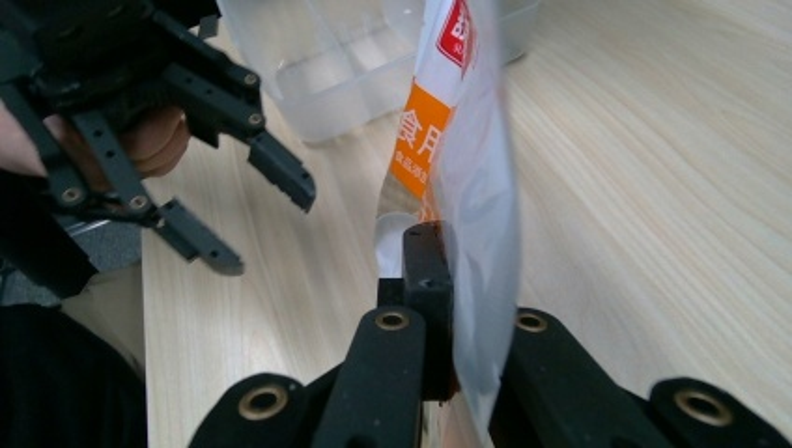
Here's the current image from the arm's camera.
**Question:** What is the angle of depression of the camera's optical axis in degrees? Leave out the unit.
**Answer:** 55

